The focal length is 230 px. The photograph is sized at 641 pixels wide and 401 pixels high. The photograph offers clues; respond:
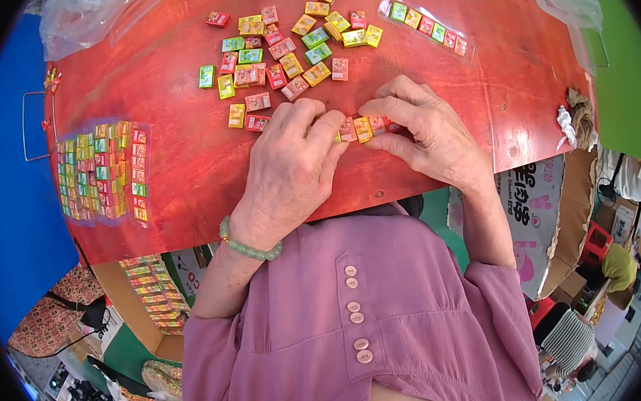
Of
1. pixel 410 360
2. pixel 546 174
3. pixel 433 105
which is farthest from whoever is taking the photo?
pixel 546 174

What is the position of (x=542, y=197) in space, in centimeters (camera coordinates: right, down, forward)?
(61.9, -0.5, 42.4)

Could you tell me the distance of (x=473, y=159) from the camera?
0.181 metres

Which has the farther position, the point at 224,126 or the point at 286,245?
the point at 286,245

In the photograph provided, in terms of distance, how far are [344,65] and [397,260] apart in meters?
0.215

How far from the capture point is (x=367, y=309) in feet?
0.666

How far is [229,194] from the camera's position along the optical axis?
0.252 meters

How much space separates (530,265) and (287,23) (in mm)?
876

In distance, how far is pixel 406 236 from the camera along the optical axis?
260 millimetres

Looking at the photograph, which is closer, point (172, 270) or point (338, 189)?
point (338, 189)

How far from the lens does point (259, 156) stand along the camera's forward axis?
19.0 cm

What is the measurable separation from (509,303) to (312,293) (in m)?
0.229

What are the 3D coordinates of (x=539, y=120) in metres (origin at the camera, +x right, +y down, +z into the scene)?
(0.368, -0.135, 0.240)

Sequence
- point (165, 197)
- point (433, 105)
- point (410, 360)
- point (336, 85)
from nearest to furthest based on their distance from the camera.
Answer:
point (410, 360), point (433, 105), point (336, 85), point (165, 197)

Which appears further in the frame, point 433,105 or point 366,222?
point 366,222

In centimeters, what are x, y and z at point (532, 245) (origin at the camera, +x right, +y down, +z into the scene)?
(65.6, 14.4, 48.1)

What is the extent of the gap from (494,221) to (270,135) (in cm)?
26.2

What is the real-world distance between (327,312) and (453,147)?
188 millimetres

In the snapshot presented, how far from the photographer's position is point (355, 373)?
0.460 ft

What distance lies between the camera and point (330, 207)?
263 mm

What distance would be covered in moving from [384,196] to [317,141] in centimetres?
11.8

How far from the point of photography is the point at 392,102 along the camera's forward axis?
18.7 centimetres

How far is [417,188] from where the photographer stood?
10.38 inches
